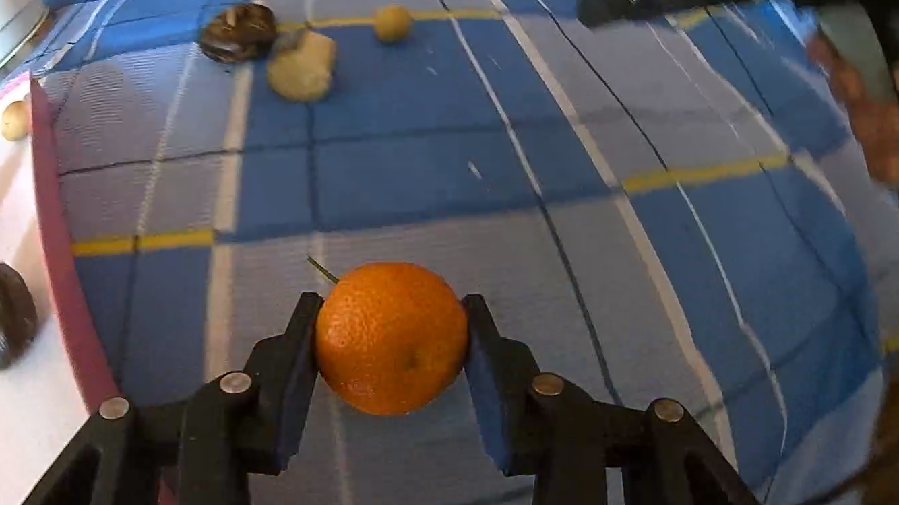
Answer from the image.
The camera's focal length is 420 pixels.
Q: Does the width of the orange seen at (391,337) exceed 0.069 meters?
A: no
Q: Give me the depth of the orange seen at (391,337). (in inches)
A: 3.5 inches or so.
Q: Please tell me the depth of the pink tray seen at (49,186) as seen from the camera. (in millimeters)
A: Looks like 148 millimeters.
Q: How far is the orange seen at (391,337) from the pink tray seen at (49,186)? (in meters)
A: Roughly 0.177 meters.
